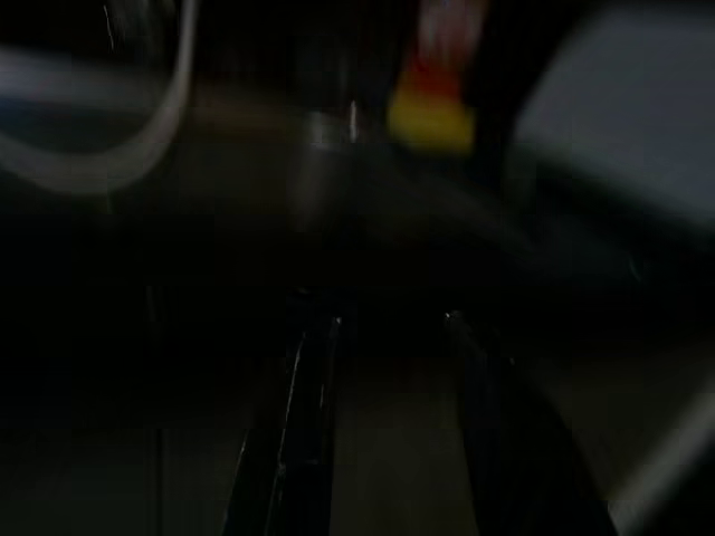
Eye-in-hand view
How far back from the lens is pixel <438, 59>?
21.9in
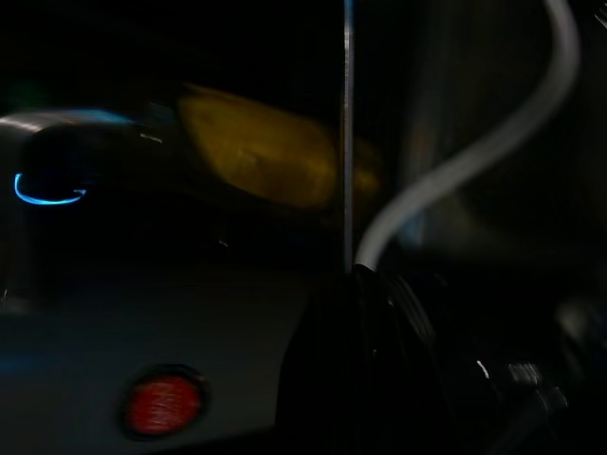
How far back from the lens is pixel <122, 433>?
7.6in
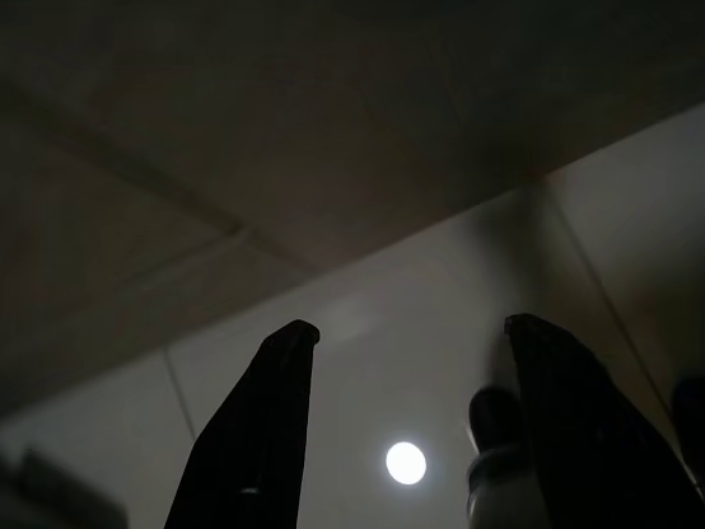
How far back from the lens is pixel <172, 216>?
13.3in
